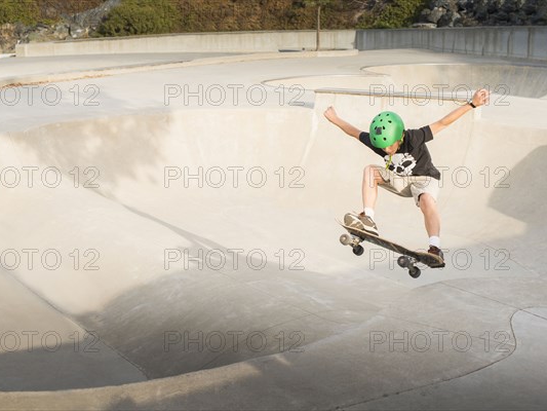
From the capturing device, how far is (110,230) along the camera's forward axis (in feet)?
42.1

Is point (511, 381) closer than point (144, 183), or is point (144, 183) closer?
point (511, 381)

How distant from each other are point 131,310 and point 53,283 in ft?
6.33

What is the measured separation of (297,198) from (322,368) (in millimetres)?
11403

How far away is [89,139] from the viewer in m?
18.0

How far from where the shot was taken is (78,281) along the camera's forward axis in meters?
12.0

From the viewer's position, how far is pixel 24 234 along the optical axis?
13207mm

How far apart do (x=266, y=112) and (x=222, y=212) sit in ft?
12.3

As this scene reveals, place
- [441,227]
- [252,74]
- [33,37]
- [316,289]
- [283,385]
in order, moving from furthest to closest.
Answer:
1. [33,37]
2. [252,74]
3. [441,227]
4. [316,289]
5. [283,385]

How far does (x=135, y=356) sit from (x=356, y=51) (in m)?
30.9

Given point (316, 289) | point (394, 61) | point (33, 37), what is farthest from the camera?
point (33, 37)

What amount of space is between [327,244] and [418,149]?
26.4 feet

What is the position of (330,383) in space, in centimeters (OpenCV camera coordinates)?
(45, 139, 636)

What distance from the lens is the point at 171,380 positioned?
6320 mm

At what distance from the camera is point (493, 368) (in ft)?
22.3

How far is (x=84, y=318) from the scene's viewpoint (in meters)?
11.0

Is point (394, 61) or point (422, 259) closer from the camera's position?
point (422, 259)

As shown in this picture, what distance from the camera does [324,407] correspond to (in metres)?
5.98

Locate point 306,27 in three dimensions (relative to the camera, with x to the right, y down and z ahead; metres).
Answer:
(1.78, -9.68, 44.37)

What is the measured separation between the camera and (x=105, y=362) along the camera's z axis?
376 inches

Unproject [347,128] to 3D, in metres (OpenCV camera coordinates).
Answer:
(0.71, -0.73, 7.83)

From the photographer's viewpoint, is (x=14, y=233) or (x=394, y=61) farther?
(x=394, y=61)

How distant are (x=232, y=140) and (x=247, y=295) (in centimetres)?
961
